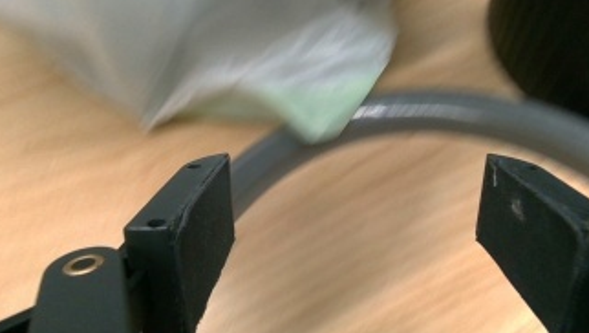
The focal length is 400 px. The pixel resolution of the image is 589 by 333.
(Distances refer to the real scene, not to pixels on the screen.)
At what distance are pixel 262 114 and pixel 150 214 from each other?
0.144m

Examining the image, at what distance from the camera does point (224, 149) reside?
0.699 feet

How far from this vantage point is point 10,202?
0.208 metres

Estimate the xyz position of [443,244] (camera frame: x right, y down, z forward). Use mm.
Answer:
(67, 35, 175)

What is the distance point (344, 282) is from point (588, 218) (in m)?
0.115

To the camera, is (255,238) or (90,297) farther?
(255,238)

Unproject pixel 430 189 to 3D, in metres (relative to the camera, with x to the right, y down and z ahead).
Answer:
(0.066, 0.011, 0.190)

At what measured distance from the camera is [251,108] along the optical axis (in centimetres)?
20.9

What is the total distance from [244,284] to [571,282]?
132mm

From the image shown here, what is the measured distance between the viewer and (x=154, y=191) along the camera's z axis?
0.203m

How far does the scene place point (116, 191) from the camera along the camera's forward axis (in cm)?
20.6

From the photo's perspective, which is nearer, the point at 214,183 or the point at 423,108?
the point at 214,183

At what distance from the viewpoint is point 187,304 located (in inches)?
2.94

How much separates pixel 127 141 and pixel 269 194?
0.286 ft

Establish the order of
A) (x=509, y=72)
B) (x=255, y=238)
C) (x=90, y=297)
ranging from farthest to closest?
(x=509, y=72) > (x=255, y=238) > (x=90, y=297)

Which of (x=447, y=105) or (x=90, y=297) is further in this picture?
(x=447, y=105)

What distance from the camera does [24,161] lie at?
0.221 meters

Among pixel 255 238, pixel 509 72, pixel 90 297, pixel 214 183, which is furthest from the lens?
pixel 509 72

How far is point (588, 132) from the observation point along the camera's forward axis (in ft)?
0.572

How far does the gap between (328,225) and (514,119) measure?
0.335 feet

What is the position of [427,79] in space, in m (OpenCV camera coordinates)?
(0.077, -0.050, 0.224)

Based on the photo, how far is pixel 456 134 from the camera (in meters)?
0.197

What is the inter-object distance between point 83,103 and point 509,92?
245 mm
